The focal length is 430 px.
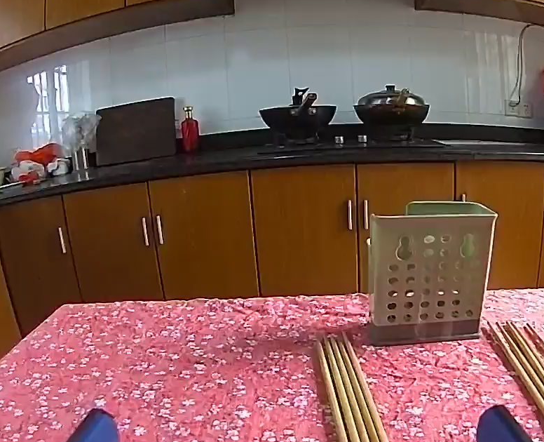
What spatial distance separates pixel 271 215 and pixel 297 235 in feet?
0.391

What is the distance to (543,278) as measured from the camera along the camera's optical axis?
156.5 cm

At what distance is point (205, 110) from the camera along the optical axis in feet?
6.696

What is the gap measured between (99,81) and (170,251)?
1086 millimetres

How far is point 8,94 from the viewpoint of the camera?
2.061 metres

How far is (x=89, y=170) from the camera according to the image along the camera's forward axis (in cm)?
192.4

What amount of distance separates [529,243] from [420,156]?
59.8 cm

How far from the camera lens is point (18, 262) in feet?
5.382

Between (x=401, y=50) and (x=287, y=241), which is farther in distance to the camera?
(x=401, y=50)

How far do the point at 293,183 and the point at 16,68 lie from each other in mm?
1777

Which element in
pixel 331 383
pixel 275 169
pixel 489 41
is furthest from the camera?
pixel 489 41

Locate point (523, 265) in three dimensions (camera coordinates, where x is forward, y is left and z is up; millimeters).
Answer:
(1560, -1034, -151)

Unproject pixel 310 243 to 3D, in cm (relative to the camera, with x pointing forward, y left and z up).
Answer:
(157.8, -14.2, -8.3)

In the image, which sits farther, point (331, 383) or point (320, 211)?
point (320, 211)

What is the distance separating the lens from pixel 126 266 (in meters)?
1.619

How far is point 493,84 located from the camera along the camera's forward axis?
76.63 inches

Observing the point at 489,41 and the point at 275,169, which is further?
the point at 489,41

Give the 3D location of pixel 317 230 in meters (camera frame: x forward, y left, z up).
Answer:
(1.567, -0.167, -0.033)

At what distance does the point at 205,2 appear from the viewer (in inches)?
67.86

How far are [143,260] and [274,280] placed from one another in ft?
1.682

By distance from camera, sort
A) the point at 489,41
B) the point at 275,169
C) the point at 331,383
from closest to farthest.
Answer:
the point at 331,383 < the point at 275,169 < the point at 489,41

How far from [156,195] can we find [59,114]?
1012mm

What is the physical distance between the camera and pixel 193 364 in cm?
43.0
